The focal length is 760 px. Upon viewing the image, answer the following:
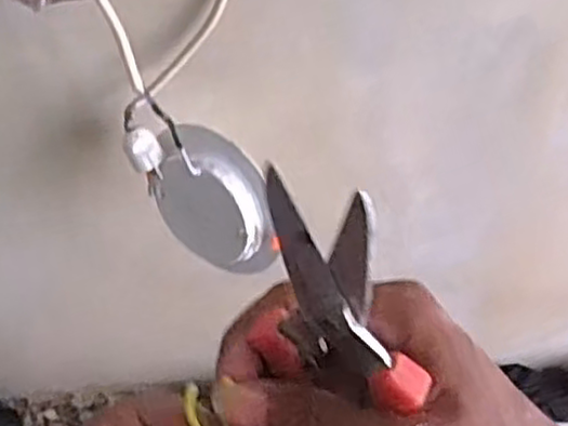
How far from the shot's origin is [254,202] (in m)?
0.76

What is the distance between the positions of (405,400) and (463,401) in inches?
0.85

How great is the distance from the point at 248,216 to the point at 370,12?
0.23m

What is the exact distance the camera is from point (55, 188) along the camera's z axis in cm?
90.3

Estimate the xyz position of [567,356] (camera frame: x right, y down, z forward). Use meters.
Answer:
(0.477, 0.241, 1.262)

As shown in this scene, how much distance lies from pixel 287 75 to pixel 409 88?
0.12 m

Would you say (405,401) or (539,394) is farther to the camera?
(539,394)

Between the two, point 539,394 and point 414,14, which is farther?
point 539,394

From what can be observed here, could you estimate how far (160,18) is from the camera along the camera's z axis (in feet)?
2.27

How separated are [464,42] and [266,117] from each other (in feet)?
0.69

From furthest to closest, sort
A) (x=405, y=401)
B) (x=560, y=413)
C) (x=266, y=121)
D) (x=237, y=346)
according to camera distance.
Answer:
(x=560, y=413) > (x=266, y=121) > (x=237, y=346) > (x=405, y=401)

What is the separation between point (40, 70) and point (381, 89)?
13.19 inches

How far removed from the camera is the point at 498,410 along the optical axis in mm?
255

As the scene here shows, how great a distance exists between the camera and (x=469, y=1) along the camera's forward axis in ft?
2.19

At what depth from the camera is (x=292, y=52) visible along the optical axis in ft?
2.35

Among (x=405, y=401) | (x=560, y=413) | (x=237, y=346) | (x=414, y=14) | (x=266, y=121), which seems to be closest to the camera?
(x=405, y=401)

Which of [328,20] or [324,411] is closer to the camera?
[324,411]

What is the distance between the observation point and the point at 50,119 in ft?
2.64

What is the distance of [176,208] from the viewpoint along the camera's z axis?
2.684 feet

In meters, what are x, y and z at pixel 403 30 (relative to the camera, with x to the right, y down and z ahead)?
(0.110, -0.169, 0.699)

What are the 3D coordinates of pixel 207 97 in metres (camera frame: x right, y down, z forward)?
(-0.078, -0.117, 0.774)

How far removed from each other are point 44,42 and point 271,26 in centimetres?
21.6

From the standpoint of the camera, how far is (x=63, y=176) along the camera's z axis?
0.88 metres
